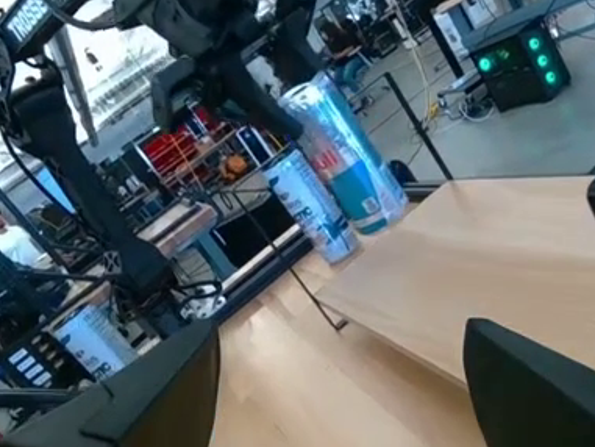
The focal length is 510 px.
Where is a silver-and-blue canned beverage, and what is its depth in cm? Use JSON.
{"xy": [339, 150], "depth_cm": 41.3}
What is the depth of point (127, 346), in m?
0.645
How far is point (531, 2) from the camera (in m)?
3.402
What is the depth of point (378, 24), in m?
4.069
